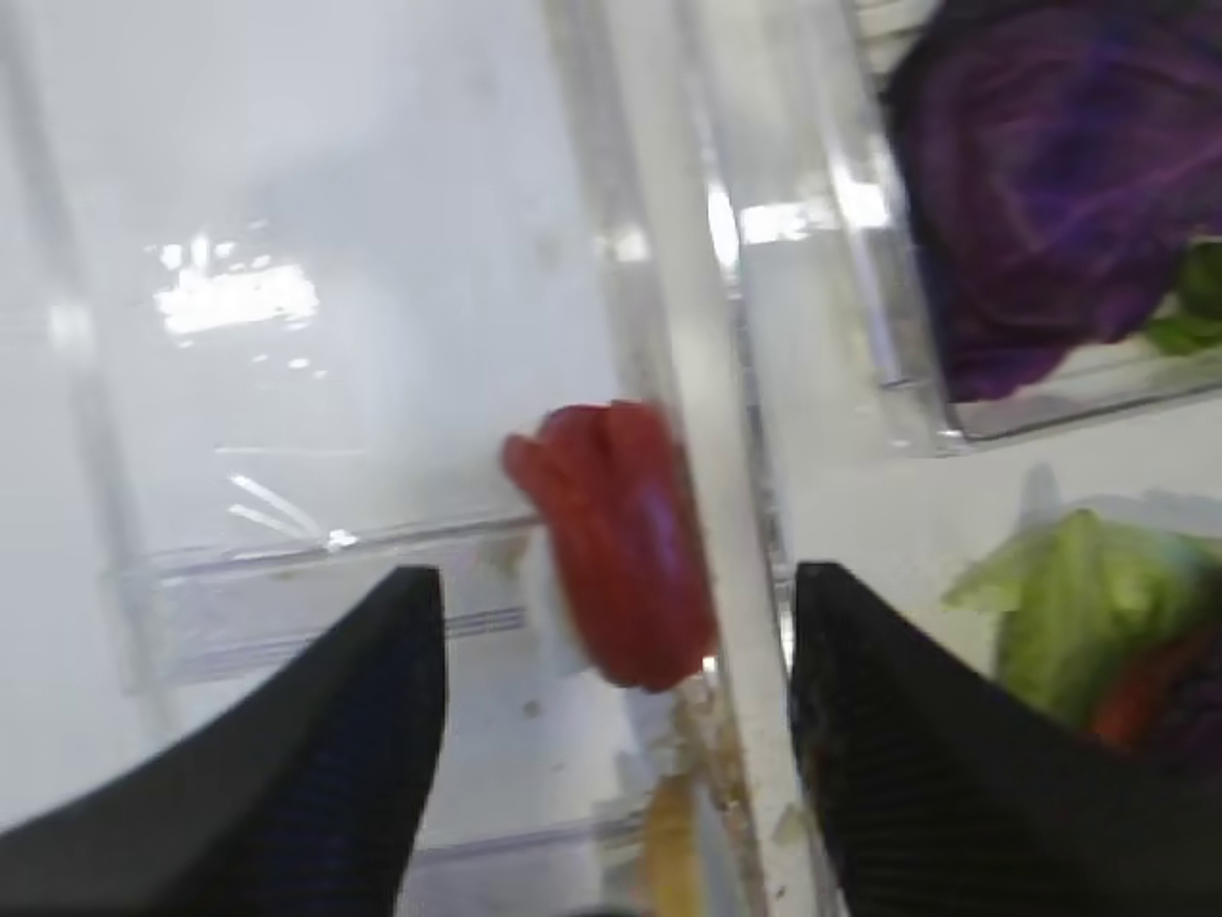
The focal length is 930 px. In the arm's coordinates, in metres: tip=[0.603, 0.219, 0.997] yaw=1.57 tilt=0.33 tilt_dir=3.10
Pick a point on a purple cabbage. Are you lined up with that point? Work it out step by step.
Purple cabbage: pixel (1058, 125)
Spot straight below the gripper: (606, 508)
Gap right in the picture ≈ 0.122 m
Gap up in the picture ≈ 0.099 m
Picture right, in the arm's axes = (cos(yaw), sin(yaw)) = (cos(1.57), sin(1.57)) = (0.001, 1.000)
Picture up, in the arm's axes = (-sin(yaw), cos(yaw)) = (-1.000, 0.001)
Move = gap right · picture right + gap up · picture up = 0.122 · (0.001, 1.000) + 0.099 · (-1.000, 0.001) = (-0.099, 0.122) m
Goal = tip + move = (0.603, 0.219) + (-0.099, 0.122) = (0.504, 0.341) m
Distance to move = √((-0.099)² + 0.122²) = 0.157 m
Lined up (within 0.02 m)? 0.157 ≥ 0.02, so no
